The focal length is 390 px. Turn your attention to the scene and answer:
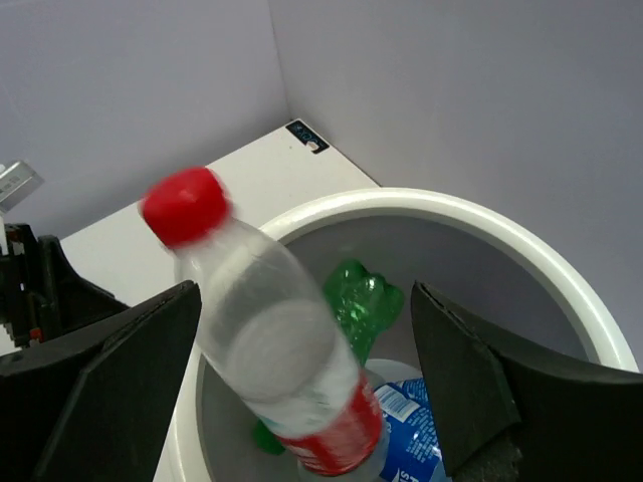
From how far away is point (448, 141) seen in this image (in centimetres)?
47.4

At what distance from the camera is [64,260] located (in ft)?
1.041

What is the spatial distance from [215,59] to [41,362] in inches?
27.16

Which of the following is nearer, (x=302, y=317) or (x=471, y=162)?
(x=302, y=317)

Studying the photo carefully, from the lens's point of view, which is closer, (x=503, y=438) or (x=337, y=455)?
(x=503, y=438)

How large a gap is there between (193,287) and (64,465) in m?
0.073

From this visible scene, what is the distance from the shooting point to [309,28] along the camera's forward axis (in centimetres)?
59.8

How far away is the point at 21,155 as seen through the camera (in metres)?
0.582

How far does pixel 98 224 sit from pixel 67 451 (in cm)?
70.0

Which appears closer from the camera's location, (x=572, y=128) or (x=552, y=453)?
(x=552, y=453)

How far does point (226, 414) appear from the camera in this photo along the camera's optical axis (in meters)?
0.255

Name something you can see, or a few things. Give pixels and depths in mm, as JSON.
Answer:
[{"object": "red-capped bottle", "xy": [271, 341], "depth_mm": 178}, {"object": "blue-labelled bottle", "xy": [412, 432], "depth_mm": 279}, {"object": "bin", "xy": [522, 251], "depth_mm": 252}, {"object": "green bottle", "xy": [364, 301], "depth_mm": 309}]

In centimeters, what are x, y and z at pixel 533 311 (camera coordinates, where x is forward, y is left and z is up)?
(26.0, -14.1, -4.3)

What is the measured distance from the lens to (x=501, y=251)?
0.865 ft

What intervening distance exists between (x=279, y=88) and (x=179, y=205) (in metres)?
0.689

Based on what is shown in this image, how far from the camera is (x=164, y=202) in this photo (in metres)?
0.149

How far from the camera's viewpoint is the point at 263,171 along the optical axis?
2.351 feet

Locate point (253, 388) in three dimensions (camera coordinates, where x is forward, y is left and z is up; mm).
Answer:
(183, 32, -66)
